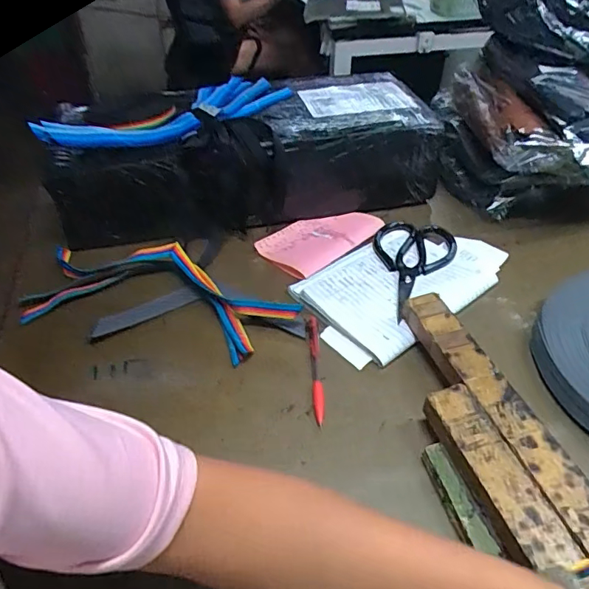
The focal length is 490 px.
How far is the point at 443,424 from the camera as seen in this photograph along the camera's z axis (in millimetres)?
399

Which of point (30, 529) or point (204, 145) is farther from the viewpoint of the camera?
point (204, 145)

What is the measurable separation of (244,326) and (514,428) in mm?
291

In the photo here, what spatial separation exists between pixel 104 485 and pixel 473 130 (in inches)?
25.60

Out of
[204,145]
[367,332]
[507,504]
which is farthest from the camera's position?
[204,145]

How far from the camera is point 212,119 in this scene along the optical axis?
0.640m

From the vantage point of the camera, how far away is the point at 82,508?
24.5 centimetres

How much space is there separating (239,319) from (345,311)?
0.395 ft

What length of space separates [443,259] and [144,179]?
39.1cm

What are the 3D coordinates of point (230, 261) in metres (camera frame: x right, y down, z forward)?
(-0.090, -0.046, 0.686)

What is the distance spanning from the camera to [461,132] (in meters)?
0.741

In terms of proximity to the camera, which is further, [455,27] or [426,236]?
[455,27]

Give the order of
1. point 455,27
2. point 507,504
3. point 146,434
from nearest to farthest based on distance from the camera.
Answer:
point 146,434 < point 507,504 < point 455,27

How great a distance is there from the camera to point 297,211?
27.14 inches

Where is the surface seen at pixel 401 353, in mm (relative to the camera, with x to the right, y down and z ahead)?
(109, 60, 501)

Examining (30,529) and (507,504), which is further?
(507,504)

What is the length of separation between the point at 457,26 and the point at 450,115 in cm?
89.3

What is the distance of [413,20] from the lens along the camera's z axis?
137.2 cm

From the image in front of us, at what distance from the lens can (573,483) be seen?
354mm

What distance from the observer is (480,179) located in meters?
0.690

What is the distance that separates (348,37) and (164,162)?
1204 mm

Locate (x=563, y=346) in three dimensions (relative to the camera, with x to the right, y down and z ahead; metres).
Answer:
(0.261, 0.051, 0.474)

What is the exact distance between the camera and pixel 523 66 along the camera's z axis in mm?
637
